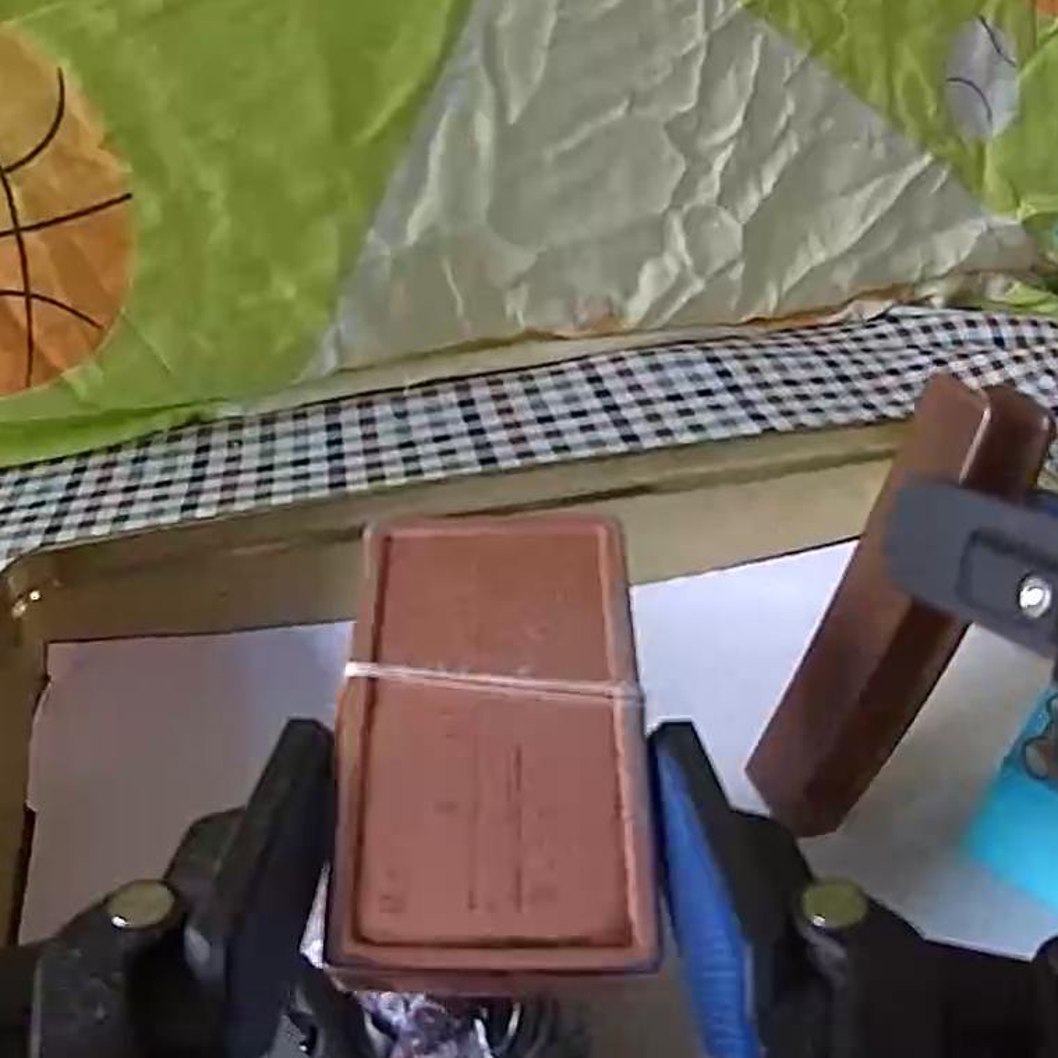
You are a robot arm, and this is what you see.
For a two-finger grasp, how wide is the reddish-brown box seen at x=494, y=810 in cm? Return JSON.

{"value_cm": 4.0}

